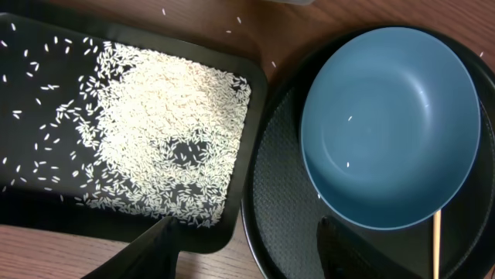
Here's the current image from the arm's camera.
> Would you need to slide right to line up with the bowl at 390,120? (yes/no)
yes
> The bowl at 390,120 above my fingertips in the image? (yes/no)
Yes.
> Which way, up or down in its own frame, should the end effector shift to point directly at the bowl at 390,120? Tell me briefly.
It's down.
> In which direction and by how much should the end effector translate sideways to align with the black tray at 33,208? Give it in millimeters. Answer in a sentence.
To line the gripper up with the black tray at 33,208, it needs to move 205 millimetres left.
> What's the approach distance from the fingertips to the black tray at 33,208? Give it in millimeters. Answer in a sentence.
The axial distance from the jaws to the black tray at 33,208 is 112 millimetres.
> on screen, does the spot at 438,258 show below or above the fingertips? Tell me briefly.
In the image, the spot at 438,258 is below the fingertips.
